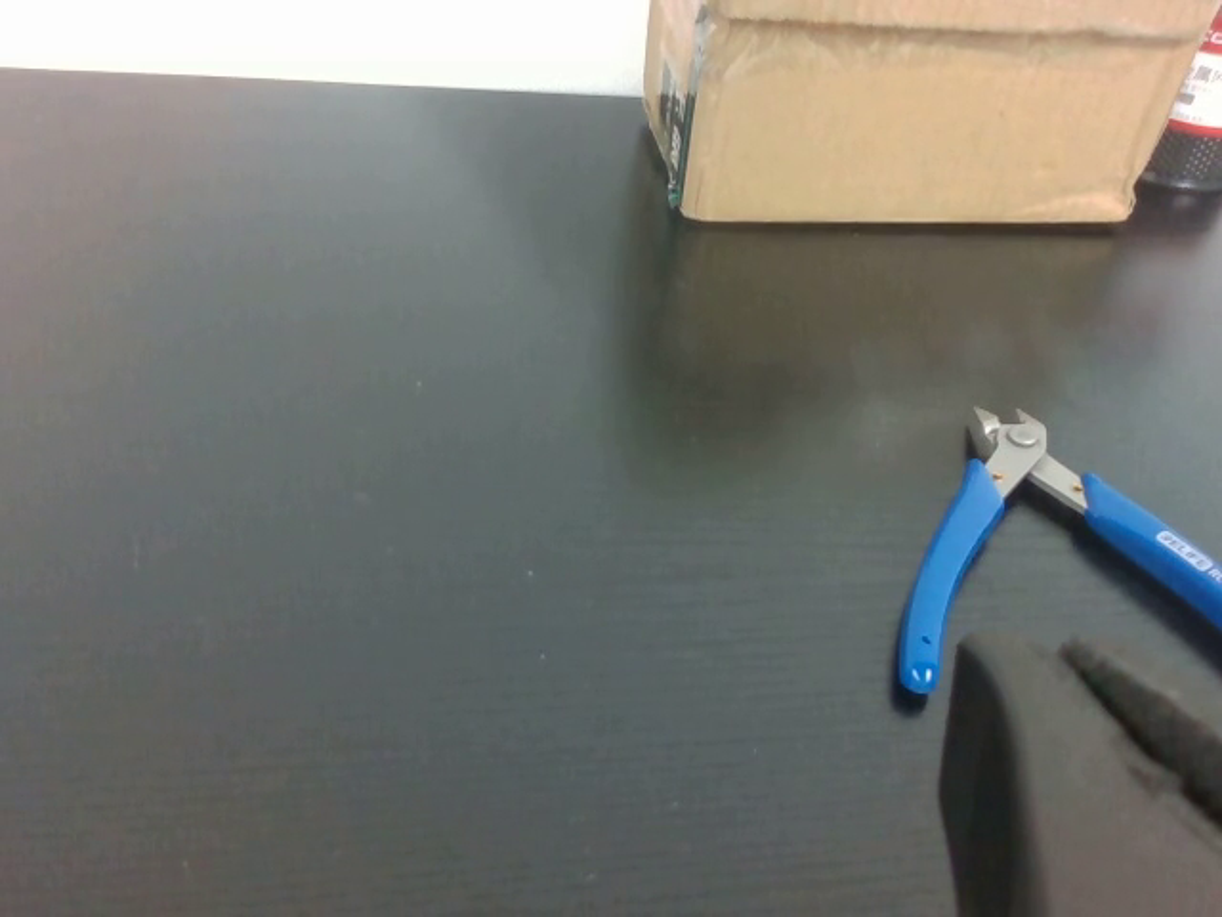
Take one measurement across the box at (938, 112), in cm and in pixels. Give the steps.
Real span ≈ 22.6 cm
Opposite edges: (644, 112), (1171, 112)
Span in the image = 1171 - 644 = 527 px
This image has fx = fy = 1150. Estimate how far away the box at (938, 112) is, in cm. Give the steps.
Depth = focal length · real span / span in the image = 1150 · 22.6 / 527 = 49.3 cm
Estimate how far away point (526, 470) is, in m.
0.345
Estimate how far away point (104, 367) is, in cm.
37.7
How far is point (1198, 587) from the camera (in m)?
0.308
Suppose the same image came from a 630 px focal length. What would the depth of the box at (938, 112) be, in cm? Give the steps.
Depth = focal length · real span / span in the image = 630 · 22.6 / 527 = 27.0 cm
